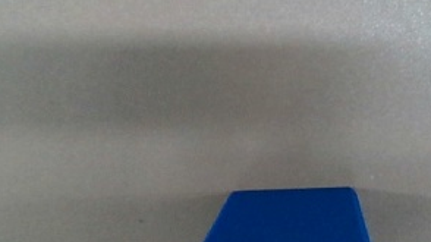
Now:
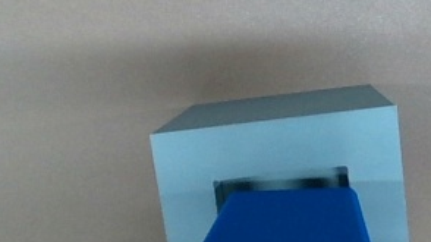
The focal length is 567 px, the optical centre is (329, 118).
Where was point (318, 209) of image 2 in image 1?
moved
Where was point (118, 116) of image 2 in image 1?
out of view
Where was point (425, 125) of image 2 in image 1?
out of view
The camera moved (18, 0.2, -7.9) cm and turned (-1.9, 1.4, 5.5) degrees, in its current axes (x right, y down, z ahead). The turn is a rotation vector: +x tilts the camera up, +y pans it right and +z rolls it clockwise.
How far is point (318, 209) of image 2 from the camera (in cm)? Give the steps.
Same point in image 1: it moved, so can't triangulate
Depth ≈ 18.1 cm
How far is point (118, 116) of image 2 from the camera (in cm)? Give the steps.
Same point in image 1: out of view, so can't triangulate
Depth ≈ 28.1 cm
